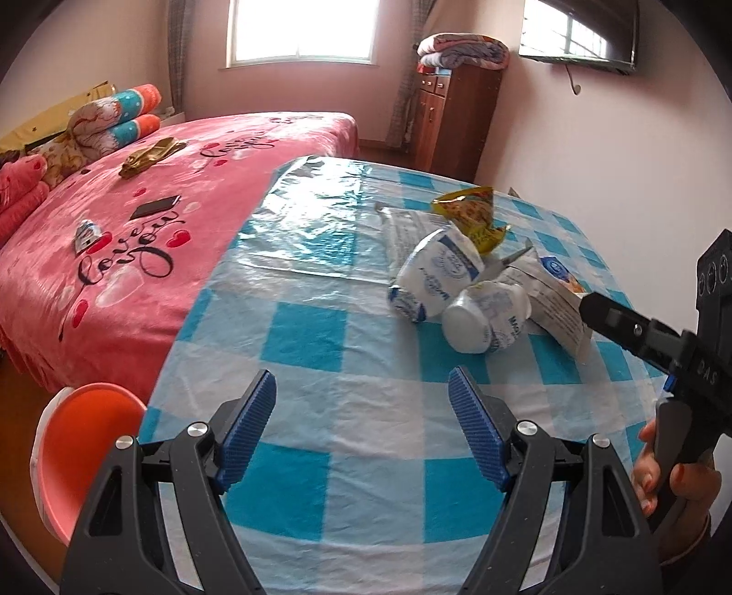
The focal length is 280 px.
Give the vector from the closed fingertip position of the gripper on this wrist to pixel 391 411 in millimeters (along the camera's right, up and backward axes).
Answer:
(19, -37, -38)

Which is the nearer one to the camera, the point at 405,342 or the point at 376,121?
the point at 405,342

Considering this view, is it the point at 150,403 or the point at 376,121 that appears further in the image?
the point at 376,121

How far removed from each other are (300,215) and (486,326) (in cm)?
23.2

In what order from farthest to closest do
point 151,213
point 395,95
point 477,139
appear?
point 395,95 > point 477,139 > point 151,213

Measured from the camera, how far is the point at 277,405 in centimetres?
16.1

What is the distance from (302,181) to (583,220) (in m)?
0.863

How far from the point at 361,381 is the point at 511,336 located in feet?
0.423

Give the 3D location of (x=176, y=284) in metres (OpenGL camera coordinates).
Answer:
(-0.272, 0.022, -0.348)

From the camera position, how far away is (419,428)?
162 mm

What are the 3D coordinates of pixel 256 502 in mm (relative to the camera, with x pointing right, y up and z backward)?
(-58, -112, -116)

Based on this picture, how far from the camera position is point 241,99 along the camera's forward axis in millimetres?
2010

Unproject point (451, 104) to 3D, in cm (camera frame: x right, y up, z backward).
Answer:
(50.2, 109.3, -124.2)

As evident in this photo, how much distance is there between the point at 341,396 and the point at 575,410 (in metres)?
0.201

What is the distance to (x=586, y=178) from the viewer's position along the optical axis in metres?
0.634

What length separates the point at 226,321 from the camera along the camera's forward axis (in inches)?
7.71

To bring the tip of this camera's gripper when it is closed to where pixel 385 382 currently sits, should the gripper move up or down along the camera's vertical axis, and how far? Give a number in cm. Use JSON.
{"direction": "down", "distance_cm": 2.1}

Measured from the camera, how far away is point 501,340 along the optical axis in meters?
0.201

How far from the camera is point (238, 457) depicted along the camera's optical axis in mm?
70

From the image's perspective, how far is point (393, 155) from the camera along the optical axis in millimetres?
2278

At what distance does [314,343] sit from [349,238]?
13.4cm

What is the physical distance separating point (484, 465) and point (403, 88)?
269.0 centimetres

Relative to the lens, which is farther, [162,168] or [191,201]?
[162,168]

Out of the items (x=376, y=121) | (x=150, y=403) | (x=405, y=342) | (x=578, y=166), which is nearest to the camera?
(x=150, y=403)

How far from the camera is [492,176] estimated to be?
51.96 inches

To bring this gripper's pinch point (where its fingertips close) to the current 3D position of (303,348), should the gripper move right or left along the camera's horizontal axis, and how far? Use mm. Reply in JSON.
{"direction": "left", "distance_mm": 41}

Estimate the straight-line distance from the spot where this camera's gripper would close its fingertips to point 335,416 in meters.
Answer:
0.051
